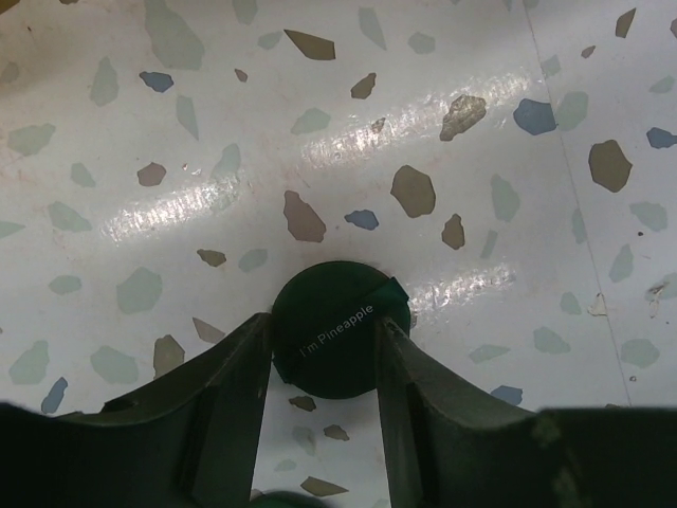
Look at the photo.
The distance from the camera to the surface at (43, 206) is 0.145 m.
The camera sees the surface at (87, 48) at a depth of 0.138 m.
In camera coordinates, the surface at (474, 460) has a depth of 0.048 m.
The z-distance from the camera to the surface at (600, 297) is 0.154 m.
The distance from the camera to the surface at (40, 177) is 0.144 m.
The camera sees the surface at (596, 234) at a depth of 0.151 m.
